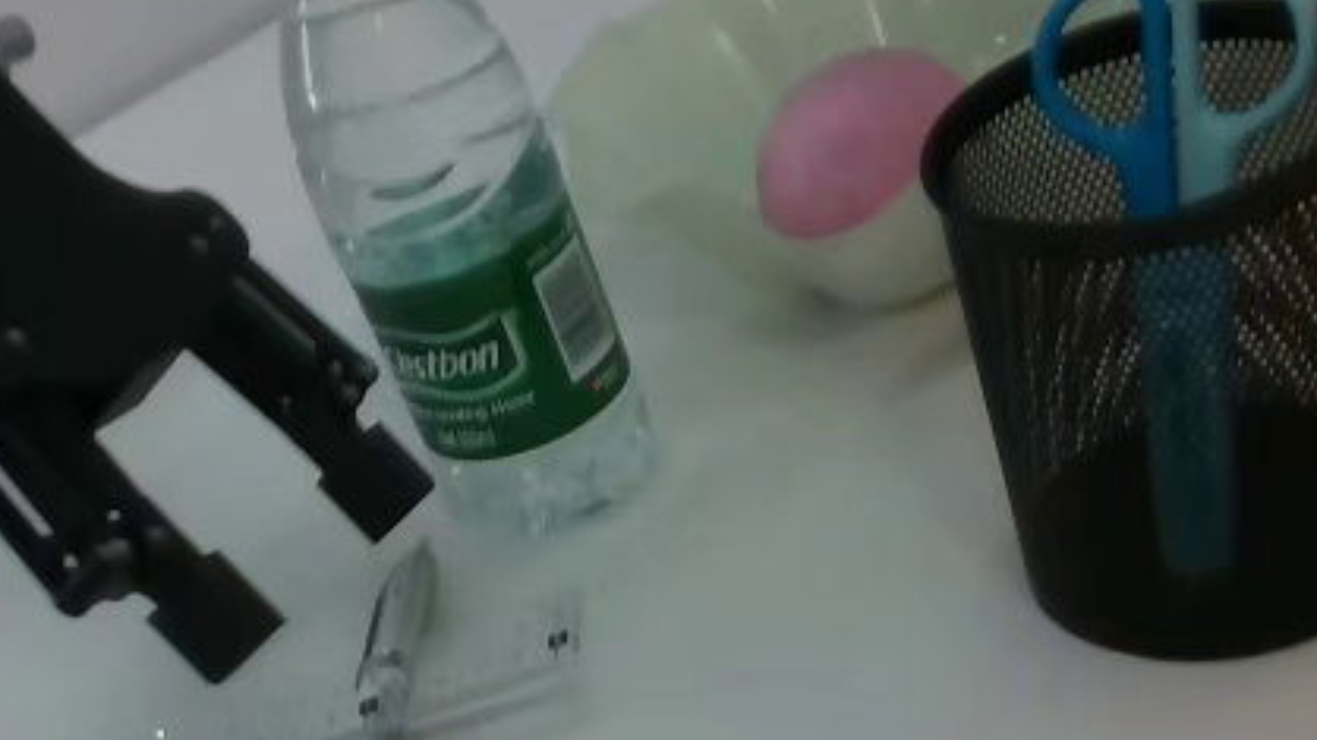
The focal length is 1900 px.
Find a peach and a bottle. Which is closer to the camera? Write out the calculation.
Peach: pixel (858, 140), depth ≈ 49.7 cm
Bottle: pixel (464, 272), depth ≈ 45.0 cm
Depths: 45.0 < 49.7
Closer to the camera: bottle
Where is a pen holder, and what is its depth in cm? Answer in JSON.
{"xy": [1220, 461], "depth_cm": 35.3}
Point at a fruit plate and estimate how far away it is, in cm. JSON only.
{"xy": [713, 36], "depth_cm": 61.6}
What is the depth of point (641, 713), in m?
0.43
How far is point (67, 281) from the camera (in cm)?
35.7
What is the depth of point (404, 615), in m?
0.48
